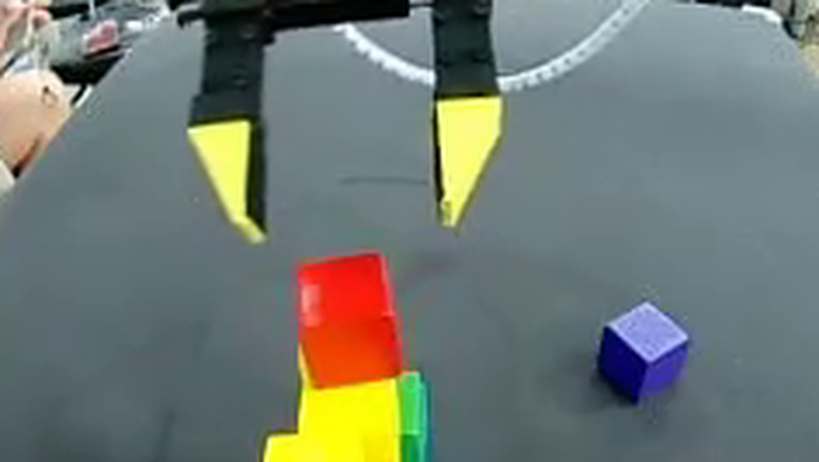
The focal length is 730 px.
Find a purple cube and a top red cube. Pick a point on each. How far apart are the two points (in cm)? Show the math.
Purple cube: pixel (643, 349), depth ≈ 33.1 cm
Top red cube: pixel (352, 338), depth ≈ 22.7 cm
Offset across the image ≈ 12.2 cm
Depth offset = 33.1 - 22.7 = 10.4 cm
Distance = √(offset across the image² + depth offset²) = √(12.2² + 10.4²) = 16.0 cm
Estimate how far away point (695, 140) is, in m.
0.52
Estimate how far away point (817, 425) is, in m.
0.33
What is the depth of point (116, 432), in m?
0.34
